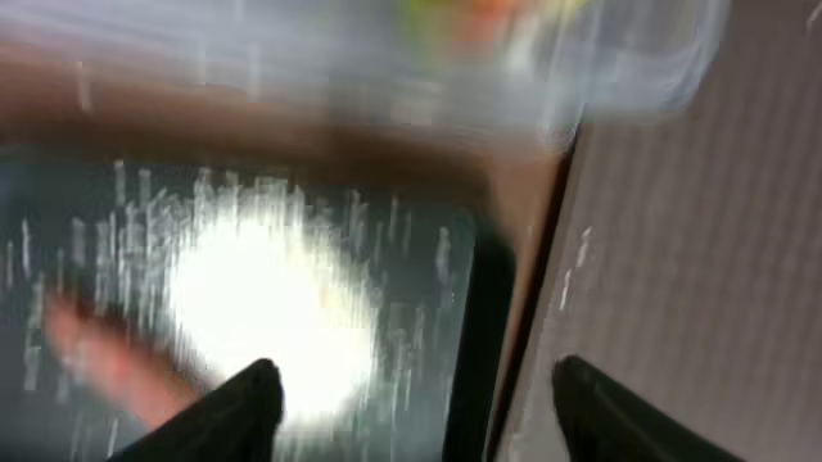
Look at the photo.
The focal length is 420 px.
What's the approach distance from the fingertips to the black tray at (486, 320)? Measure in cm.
12.9 cm

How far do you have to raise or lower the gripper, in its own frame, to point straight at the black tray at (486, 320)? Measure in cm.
down: 8.4 cm

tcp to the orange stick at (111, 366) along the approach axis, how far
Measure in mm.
87 mm

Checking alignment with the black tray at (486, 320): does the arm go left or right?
right

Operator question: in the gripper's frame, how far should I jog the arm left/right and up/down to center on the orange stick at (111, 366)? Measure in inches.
left: 6.0 in and down: 3.2 in

